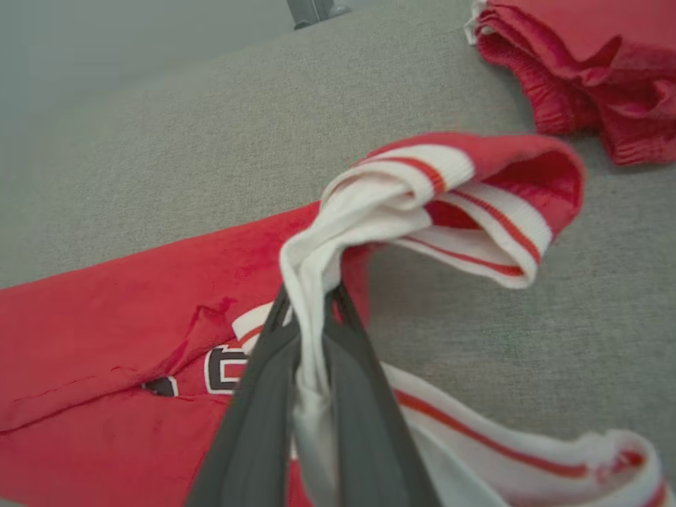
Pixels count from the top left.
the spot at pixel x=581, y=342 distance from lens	15.3 centimeters
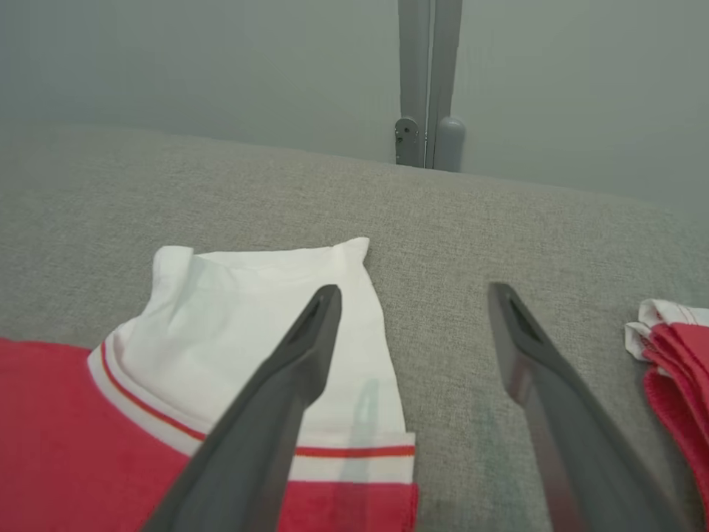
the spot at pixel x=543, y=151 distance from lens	50.4 centimeters
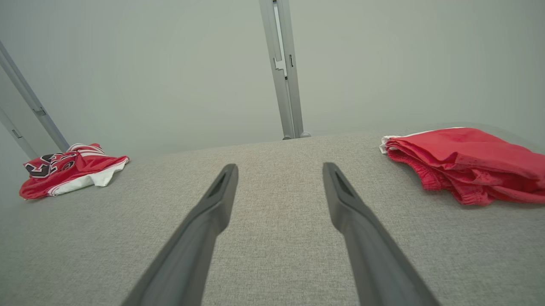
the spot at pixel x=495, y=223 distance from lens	20.2 centimeters
